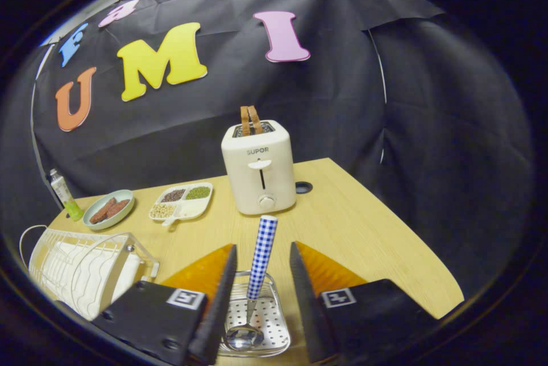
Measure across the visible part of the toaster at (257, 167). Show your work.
Physical span ≈ 11.6 cm
Edges: (227, 173), (292, 161)
Apparent span = √((292 − 227)² + (173 − 161)²) = 66 px
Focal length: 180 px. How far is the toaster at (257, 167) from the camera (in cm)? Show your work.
Depth = focal length × physical span / apparent span = 180 × 11.6 / 66 = 31.6 cm
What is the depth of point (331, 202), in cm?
36.3
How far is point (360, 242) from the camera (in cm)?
24.5
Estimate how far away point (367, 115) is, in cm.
61.2
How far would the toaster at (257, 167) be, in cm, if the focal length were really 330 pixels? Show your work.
Depth = focal length × physical span / apparent span = 330 × 11.6 / 66 = 58.0 cm
